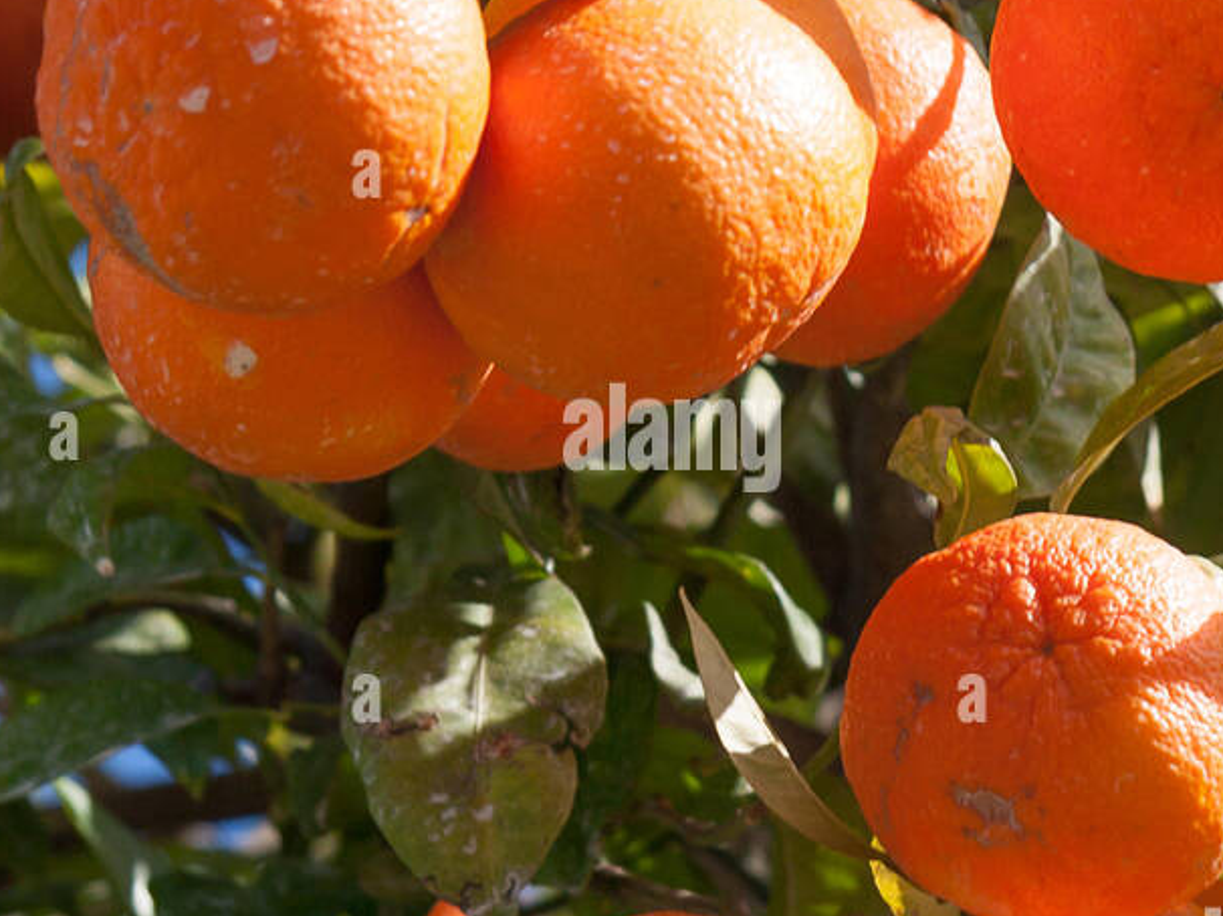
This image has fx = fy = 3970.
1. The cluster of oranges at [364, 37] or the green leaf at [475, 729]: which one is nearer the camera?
The cluster of oranges
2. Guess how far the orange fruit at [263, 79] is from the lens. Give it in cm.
Approx. 59.7 cm
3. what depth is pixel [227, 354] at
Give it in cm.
Approx. 63.8 cm
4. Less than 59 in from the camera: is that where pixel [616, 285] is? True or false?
True
